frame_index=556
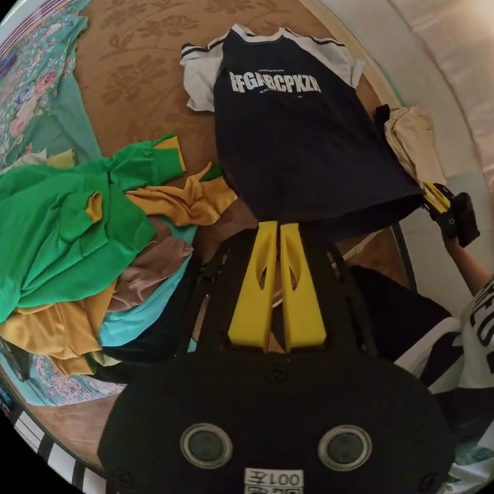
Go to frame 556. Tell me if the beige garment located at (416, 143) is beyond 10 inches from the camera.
Yes
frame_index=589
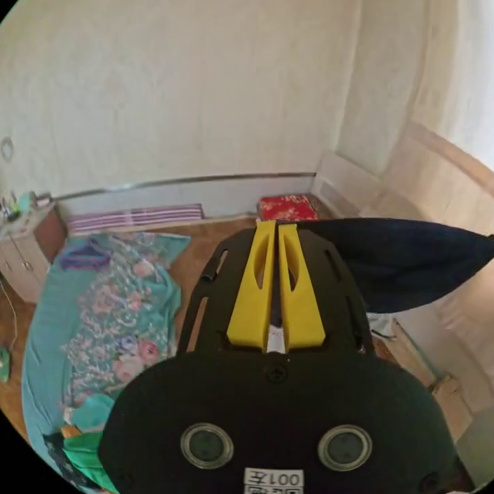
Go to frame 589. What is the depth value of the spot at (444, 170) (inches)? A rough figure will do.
21 inches
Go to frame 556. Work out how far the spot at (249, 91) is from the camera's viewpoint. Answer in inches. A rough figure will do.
18 inches
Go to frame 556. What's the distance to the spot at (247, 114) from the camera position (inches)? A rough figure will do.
18 inches
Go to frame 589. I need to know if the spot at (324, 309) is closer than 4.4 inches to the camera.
Yes
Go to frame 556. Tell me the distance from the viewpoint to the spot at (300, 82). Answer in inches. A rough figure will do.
19 inches
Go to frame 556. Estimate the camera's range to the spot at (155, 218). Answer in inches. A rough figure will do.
16 inches
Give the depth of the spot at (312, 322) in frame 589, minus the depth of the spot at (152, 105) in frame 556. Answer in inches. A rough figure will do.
-15 inches
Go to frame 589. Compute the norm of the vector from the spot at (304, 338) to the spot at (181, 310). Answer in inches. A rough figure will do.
37 inches
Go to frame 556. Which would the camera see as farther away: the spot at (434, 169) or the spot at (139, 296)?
The spot at (434, 169)
